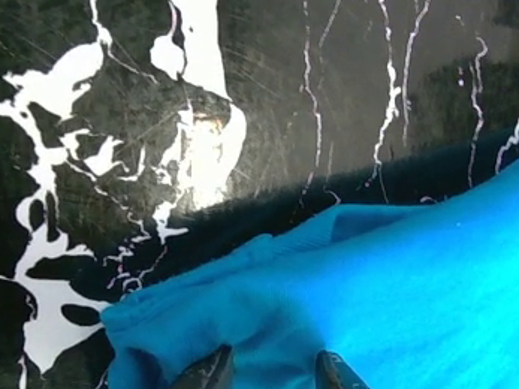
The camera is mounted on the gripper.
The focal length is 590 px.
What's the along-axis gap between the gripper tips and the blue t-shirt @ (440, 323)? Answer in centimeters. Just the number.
2.6

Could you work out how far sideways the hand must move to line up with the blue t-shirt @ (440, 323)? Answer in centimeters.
5.2 right

